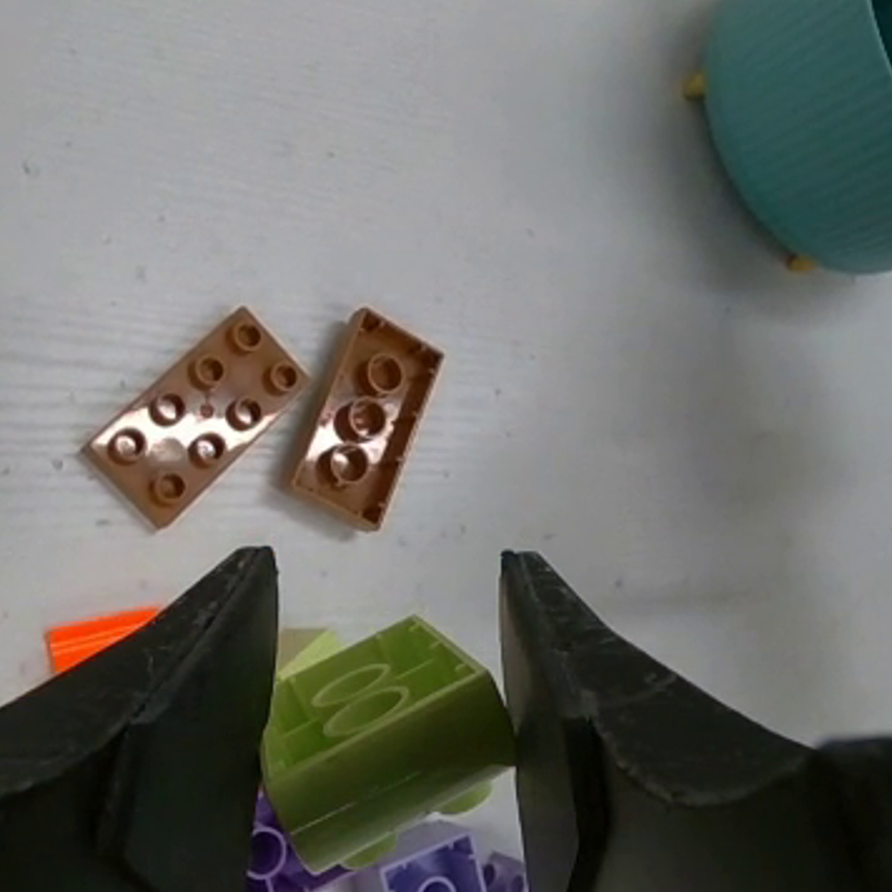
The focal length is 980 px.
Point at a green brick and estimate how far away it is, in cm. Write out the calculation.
Pixel: (384, 732)
Endpoints: (266, 792), (493, 687)
Size in pixels = √((493 − 266)² + (792 − 687)²) = 250 px
Physical size ≈ 3.3 cm
Depth = focal length × physical size / size in pixels = 980 × 3.3 / 250 = 12.9 cm
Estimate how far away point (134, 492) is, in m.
0.270
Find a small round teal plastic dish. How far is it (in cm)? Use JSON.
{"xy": [843, 36], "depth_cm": 34.0}
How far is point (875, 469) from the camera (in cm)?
43.9
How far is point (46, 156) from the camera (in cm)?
28.0
